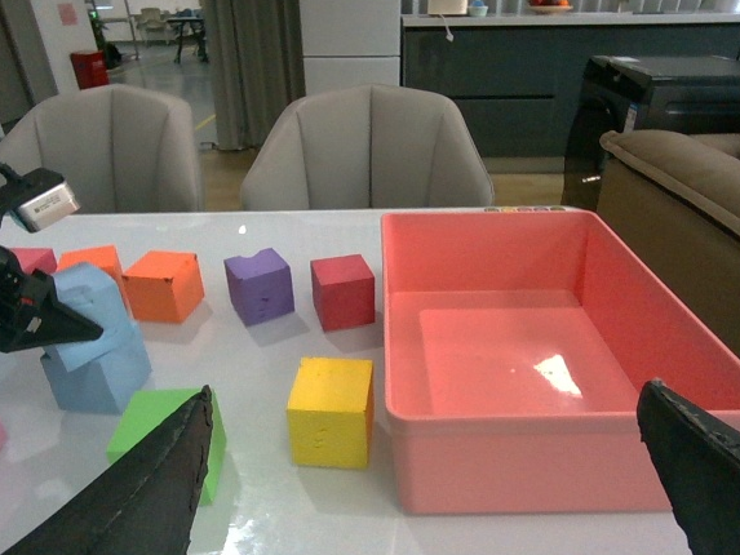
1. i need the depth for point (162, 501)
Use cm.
approx. 7.8 cm
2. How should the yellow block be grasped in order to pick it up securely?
It should be gripped evenly on two opposite vertical faces and then lifted straight up.
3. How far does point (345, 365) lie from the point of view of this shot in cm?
approx. 41.7 cm
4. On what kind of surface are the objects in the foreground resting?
They are resting on a smooth, white, slightly glossy tabletop.
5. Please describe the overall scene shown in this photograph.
Several coloured blocks and a large, empty, open-topped pinkish-red container rest on a white table, while a black robotic gripper at the left reaches towards a pair of light blue blocks. Beige chairs stand behind the table, with a dark cabinet and a grey curtain further back.
